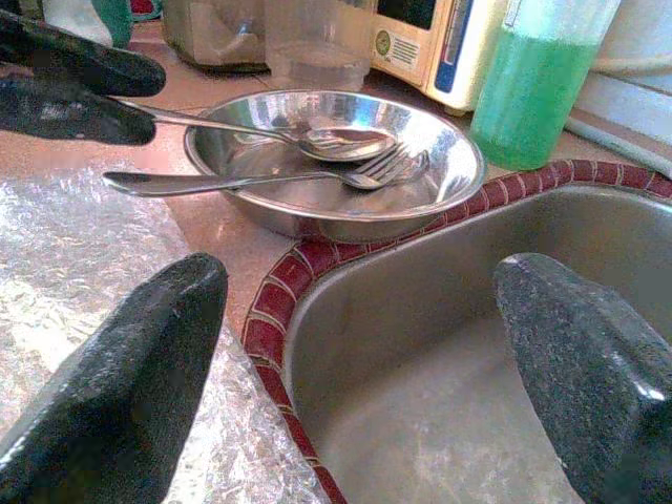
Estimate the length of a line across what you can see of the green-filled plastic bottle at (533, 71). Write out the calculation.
Physical span: about 5.8 cm
Edge pixels: (494, 54), (578, 91)
Span in pixels = sqrt((578 - 494)^2 + (91 - 54)^2) = 92 px
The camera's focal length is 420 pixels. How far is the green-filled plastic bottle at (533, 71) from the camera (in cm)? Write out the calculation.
Depth = focal length * physical span / span in pixels = 420 * 5.8 / 92 = 26.5 cm
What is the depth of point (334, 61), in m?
0.362
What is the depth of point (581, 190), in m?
0.312
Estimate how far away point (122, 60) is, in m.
0.183
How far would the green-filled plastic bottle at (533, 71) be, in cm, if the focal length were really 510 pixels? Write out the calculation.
Depth = focal length * physical span / span in pixels = 510 * 5.8 / 92 = 32.2 cm
